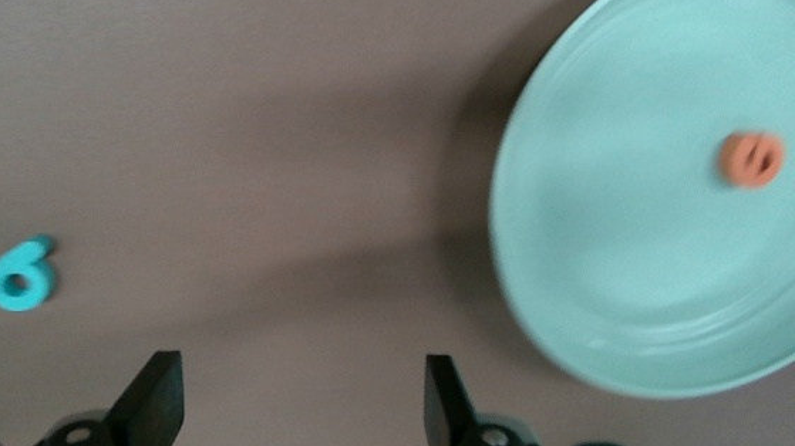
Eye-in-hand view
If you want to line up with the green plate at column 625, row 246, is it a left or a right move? Looks like right.
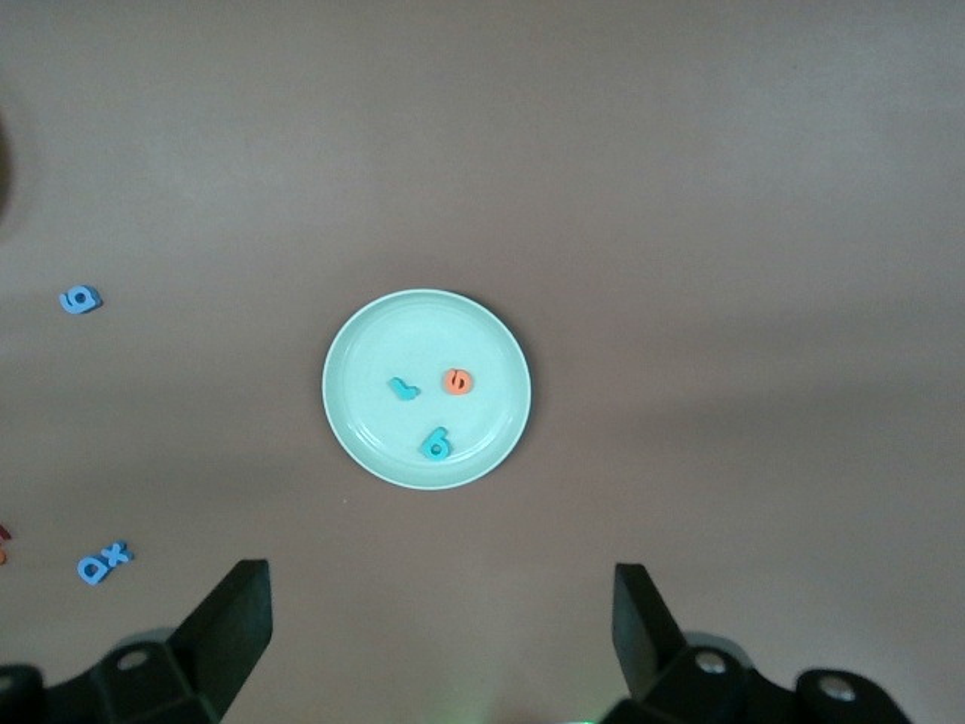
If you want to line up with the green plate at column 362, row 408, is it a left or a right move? Looks like left.
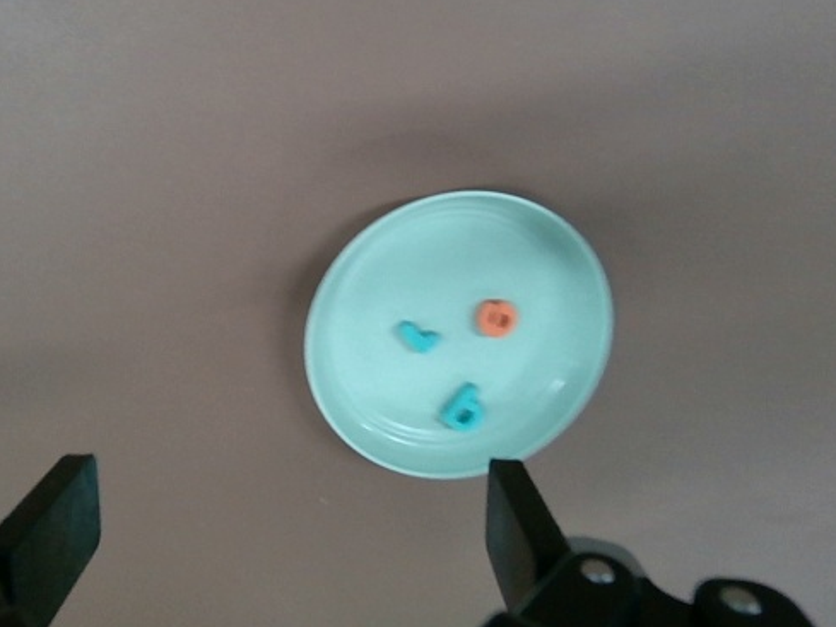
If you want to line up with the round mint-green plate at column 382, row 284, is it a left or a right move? Looks like right.
